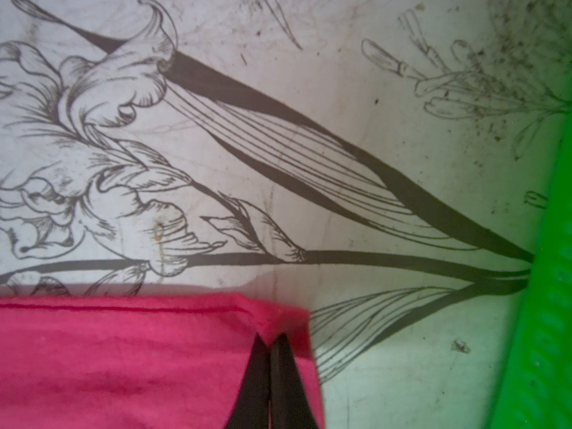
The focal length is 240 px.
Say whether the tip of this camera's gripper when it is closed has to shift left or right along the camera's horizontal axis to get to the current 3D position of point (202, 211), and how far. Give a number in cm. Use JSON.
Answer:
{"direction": "left", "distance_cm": 2.8}

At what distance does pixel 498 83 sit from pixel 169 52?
0.406ft

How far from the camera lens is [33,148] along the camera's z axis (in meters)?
0.083

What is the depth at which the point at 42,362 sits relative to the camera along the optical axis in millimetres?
89

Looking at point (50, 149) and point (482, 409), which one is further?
point (482, 409)

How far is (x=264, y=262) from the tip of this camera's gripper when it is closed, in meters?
0.032

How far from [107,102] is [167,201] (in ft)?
0.128

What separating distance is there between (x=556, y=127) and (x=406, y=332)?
9.7 cm

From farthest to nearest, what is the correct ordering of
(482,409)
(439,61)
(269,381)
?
(482,409), (439,61), (269,381)

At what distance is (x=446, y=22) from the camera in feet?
0.300

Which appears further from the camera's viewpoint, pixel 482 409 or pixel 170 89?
pixel 482 409

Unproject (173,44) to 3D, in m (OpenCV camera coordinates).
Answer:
(-0.040, -0.056, 0.083)

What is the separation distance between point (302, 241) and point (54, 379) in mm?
110

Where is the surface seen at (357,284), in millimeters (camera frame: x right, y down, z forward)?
(29, 27, 101)

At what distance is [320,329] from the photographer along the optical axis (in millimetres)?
102

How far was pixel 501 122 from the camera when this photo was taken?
0.098 meters

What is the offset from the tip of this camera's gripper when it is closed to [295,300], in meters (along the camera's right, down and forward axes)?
(0.008, -0.017, 0.003)

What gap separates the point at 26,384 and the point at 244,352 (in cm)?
8.6

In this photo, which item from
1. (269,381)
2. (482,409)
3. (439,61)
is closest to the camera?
(269,381)

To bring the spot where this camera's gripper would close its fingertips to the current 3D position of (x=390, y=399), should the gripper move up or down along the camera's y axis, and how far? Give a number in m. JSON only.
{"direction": "down", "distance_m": 0.026}

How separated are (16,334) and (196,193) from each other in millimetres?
85

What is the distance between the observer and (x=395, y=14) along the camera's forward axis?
8.9cm

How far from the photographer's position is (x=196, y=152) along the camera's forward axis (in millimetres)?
88

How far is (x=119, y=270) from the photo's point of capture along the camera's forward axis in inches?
3.57

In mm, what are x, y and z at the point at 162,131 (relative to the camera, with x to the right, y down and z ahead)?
(-46, -29, 86)

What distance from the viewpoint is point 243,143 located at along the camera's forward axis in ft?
0.294

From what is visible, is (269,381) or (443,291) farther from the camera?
(443,291)
